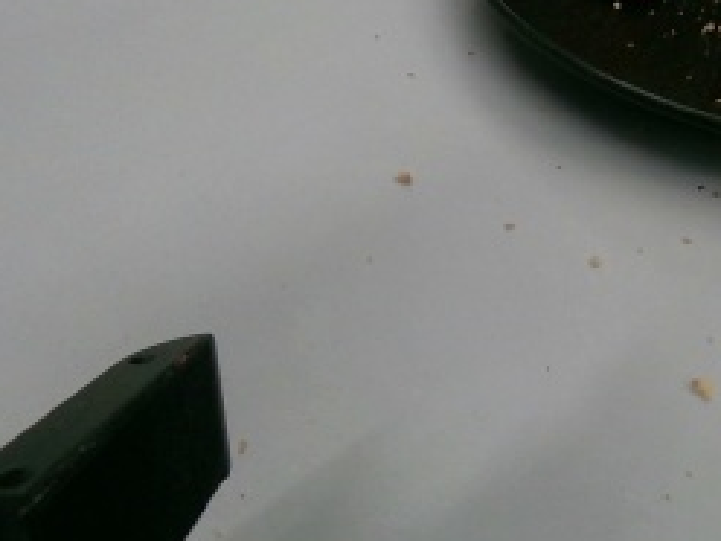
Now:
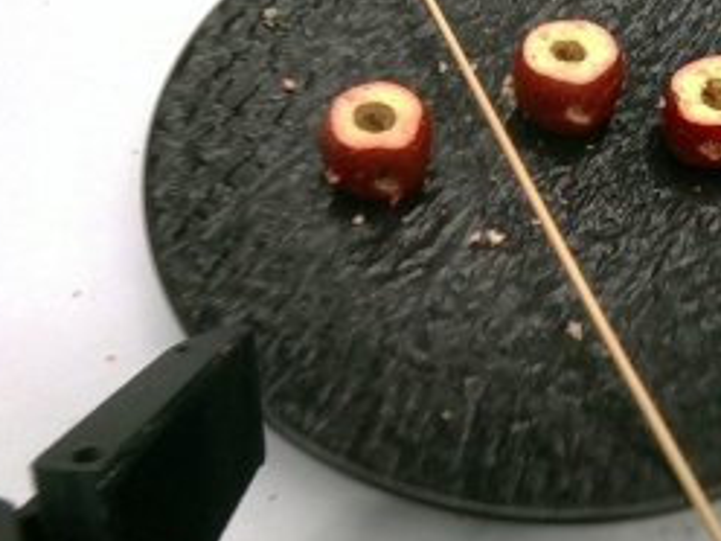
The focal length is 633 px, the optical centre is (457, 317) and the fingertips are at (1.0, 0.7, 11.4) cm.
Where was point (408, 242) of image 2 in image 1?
[657, 24]
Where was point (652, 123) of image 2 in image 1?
out of view
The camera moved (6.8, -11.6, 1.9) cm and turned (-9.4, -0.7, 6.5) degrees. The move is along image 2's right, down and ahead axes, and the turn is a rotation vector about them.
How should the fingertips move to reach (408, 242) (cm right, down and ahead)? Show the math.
In image 1: (657, 24)
Lens distortion: small
Without the rotation = (657, 24) rotated by (9.4, 0.7, -6.5) degrees = (642, -140)
Shift in y = -140 - 242 = -382 px
Pixels from centre = -140 - 317 = -457 px
Depth = (focal length * move down - pixels from centre * move ahead) / shift = (633 * (-11.6) - (-457) * 1.9) / (-382) = (-7342.8 - (-868.3)) / (-382) = -6474.5 / (-382) = 16.9 cm
Right of the camera = (x - centre x) * depth / focal length = (408 - 457) * 16.9 / 633 = -1.3 cm
Down from the camera = (y - centre y) * depth / focal length = (242 - 317) * 16.9 / 633 = -2.0 cm
Offset = (right, down, depth) - fingertips = (-1.3, -2.0, 16.9) - (1.0, 0.7, 11.4) = (-2.3, -2.7, 5.5) cm
Between the fingers? no
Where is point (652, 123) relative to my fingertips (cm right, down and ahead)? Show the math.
In image 1: out of view, so can't triangulate
Depth ≈ 18.4 cm
Right of the camera = (x - centre x) * depth / focal length = (652 - 457) * 18.4 / 633 = 5.7 cm
Down from the camera = (y - centre y) * depth / focal length = (123 - 317) * 18.4 / 633 = -5.6 cm
Offset = (right, down, depth) - fingertips = (5.7, -5.6, 18.4) - (1.0, 0.7, 11.4) = (4.7, -6.3, 7.0) cm
Between the fingers? no
